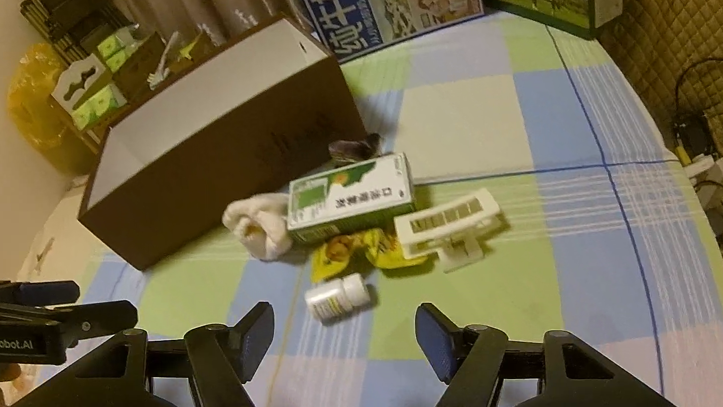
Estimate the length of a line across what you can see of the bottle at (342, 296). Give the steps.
Actual span ≈ 5.0 cm
Opposite edges: (308, 308), (368, 288)
Span in pixels = √((368 − 308)² + (308 − 288)²) = 63 px
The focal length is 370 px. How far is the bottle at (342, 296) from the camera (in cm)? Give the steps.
Depth = focal length × actual span ÷ span in pixels = 370 × 5.0 ÷ 63 = 29.4 cm
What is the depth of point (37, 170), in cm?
135.6
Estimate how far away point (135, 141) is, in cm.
55.6
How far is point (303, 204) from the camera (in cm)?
34.3
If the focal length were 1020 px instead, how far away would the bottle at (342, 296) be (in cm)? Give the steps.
Depth = focal length × actual span ÷ span in pixels = 1020 × 5.0 ÷ 63 = 81.0 cm
